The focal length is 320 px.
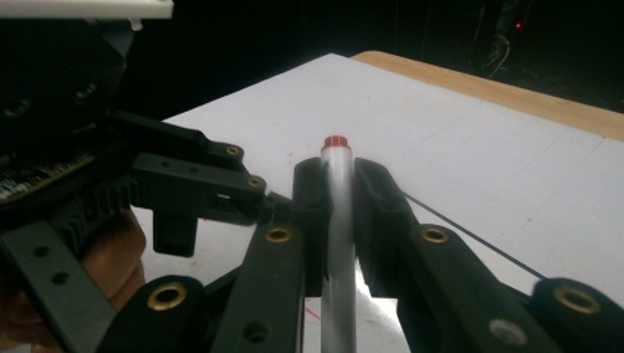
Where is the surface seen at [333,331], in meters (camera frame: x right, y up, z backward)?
(0.006, -0.042, -0.087)

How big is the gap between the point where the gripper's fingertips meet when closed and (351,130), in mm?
260

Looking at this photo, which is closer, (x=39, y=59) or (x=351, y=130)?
(x=39, y=59)

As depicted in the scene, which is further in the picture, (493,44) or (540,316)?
(493,44)

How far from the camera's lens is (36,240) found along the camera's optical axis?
8.1cm

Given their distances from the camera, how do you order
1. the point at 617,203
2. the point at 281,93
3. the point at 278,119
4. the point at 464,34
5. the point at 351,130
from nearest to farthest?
the point at 617,203 → the point at 351,130 → the point at 278,119 → the point at 281,93 → the point at 464,34

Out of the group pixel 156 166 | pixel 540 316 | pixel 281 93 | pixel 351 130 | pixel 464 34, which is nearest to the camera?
pixel 540 316

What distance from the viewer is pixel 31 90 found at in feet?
0.297

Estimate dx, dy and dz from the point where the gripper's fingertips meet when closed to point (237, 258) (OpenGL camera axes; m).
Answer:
(-0.064, -0.055, -0.128)

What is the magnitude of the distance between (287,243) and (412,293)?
2.9 cm

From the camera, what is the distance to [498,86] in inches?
17.58

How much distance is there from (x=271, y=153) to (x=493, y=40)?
178.4 cm

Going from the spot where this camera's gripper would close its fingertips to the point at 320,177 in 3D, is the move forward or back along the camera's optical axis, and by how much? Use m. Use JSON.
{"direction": "back", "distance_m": 0.021}

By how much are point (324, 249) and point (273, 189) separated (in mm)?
222

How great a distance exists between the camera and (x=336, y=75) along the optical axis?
1.584 feet

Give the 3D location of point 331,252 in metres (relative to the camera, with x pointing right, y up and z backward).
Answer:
(0.006, -0.022, -0.092)

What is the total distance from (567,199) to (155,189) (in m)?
0.294

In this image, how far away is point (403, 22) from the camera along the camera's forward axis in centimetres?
133.4

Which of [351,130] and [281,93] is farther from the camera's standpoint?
[281,93]

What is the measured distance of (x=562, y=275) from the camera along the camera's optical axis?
0.202m

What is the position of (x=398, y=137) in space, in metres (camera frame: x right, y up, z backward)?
(0.093, 0.041, -0.342)

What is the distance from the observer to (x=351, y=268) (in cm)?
9.3

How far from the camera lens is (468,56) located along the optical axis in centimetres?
147.8

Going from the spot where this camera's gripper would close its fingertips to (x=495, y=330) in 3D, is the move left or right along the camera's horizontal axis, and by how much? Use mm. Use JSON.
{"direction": "right", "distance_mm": 18}

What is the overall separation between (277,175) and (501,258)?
0.197 meters

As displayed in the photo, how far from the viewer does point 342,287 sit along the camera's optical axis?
0.090 meters

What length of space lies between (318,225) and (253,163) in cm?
26.4
